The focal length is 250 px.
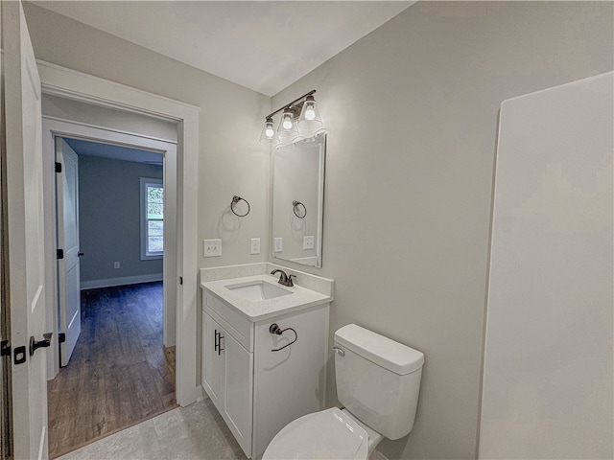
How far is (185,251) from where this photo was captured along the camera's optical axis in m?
1.79

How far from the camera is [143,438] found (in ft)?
5.08

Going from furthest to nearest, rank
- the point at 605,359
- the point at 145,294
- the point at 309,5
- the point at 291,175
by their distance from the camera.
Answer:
the point at 145,294
the point at 291,175
the point at 309,5
the point at 605,359

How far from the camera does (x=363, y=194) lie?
1.44 meters

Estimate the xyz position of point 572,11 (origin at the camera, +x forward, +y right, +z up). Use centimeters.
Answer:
(79, 82, 68)

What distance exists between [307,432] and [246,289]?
103cm

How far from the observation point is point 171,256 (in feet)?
8.38

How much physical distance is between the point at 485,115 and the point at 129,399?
9.07ft

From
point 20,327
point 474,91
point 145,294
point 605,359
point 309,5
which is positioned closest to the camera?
point 605,359

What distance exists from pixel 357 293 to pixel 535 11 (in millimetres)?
1357

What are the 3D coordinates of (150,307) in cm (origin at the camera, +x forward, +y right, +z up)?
(376, -232, -114)

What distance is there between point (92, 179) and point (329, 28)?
490cm

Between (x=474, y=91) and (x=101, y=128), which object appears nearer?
(x=474, y=91)

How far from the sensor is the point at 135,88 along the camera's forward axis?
1565 millimetres

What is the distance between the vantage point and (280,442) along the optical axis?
3.46 feet

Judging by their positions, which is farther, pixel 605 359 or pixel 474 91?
pixel 474 91

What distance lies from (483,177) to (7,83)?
1623 mm

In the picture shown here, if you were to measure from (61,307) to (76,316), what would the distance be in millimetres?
544

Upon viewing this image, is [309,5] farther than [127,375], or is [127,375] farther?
[127,375]

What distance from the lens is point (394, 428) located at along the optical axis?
112 cm

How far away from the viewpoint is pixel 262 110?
210 centimetres

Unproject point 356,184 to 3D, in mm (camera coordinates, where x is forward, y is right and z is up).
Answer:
(1475, 286, 264)

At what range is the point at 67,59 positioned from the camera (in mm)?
1367
